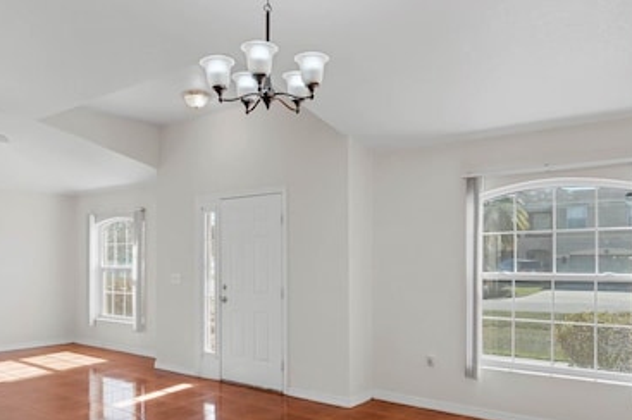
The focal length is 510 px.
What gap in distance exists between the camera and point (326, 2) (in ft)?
9.96

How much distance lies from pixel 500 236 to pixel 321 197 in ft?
5.57

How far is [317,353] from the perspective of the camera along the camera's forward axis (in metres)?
4.92

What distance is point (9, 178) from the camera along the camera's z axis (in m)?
7.16

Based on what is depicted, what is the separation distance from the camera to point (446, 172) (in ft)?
15.4

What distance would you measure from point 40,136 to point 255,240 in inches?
102

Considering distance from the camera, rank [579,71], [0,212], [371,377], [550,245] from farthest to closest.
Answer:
[0,212] > [371,377] > [550,245] > [579,71]

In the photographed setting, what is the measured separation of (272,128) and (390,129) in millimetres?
1388

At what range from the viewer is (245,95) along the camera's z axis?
2.86 metres

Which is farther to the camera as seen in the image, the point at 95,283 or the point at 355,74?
the point at 95,283

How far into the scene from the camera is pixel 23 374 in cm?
598

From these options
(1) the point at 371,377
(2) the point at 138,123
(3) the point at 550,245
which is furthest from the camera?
(2) the point at 138,123

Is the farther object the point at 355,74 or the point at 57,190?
the point at 57,190

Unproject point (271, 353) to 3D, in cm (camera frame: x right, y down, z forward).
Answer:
(-47, 152, 529)

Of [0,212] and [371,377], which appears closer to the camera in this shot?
[371,377]

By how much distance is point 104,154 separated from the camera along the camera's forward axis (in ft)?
20.3

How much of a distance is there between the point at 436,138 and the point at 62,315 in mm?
6686

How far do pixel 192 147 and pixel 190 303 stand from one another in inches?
72.7

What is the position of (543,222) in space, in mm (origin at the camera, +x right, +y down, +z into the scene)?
(1888, 120, 4265)

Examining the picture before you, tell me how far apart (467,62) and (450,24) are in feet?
1.40

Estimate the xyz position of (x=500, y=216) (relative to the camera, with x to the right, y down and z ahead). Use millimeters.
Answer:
(1612, 67, 4502)

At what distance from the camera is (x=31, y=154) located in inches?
246

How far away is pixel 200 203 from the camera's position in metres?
6.07
